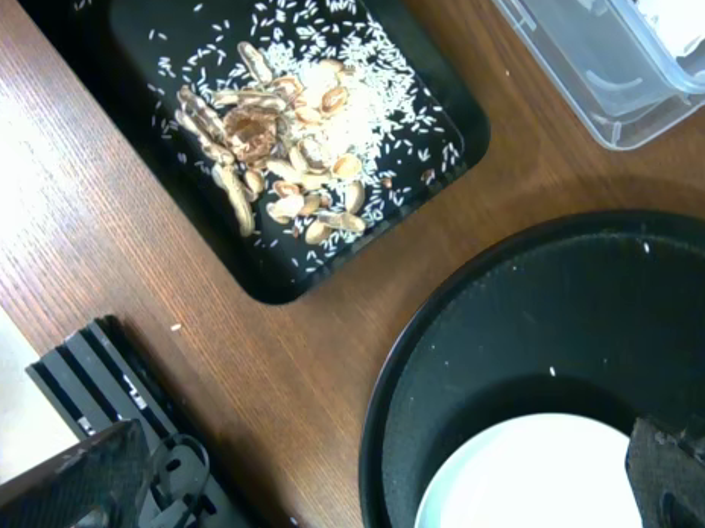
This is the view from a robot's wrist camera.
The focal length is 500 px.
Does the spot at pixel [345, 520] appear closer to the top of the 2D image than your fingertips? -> no
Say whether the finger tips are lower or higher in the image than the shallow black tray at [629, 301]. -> lower
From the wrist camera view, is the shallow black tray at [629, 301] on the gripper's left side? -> no
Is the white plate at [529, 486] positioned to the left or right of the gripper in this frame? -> right
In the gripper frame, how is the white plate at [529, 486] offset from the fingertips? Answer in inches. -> 3.9 in right, 8.9 in down and 7.2 in forward
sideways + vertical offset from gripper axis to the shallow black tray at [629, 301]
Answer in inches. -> 6.7 in right and 4.1 in down
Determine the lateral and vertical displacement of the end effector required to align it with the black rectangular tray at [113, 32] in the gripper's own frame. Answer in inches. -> 7.7 in left and 2.8 in up
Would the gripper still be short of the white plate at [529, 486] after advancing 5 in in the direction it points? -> yes
